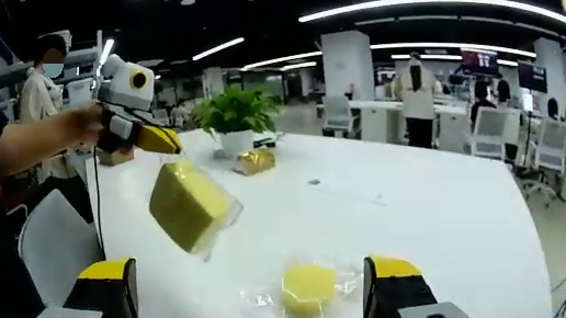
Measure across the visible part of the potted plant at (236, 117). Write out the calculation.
Actual size ≈ 26.3 cm
Edge pixels: (217, 133), (264, 94)
Size in pixels = √((264 − 217)² + (133 − 94)²) = 61 px
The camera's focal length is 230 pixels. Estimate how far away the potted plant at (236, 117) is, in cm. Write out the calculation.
Distance from the camera = focal length × actual size ÷ size in pixels = 230 × 26.3 ÷ 61 = 99.2 cm
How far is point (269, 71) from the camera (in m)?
5.45
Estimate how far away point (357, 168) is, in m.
0.75
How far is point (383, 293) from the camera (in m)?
0.07
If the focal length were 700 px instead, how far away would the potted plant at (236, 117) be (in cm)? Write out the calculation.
Distance from the camera = focal length × actual size ÷ size in pixels = 700 × 26.3 ÷ 61 = 301.8 cm
